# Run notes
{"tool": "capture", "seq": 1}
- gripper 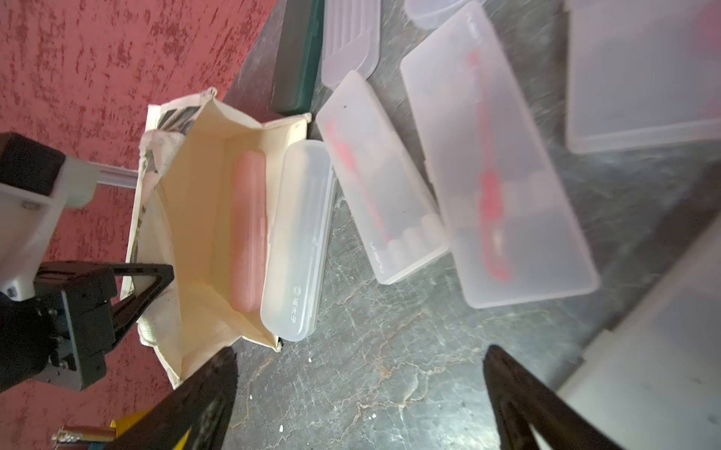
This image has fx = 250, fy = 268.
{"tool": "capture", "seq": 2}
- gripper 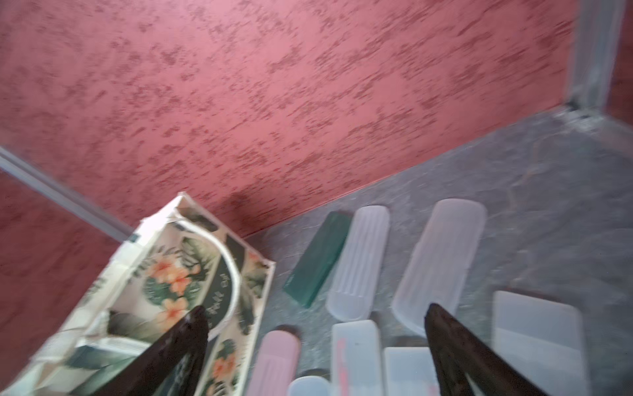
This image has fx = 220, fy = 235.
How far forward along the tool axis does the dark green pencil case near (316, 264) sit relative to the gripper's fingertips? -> 285 mm
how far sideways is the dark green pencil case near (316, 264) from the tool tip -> Right by 5 mm
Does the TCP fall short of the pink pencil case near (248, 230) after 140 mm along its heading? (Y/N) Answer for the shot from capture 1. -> Y
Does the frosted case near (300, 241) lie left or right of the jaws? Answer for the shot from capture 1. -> Left
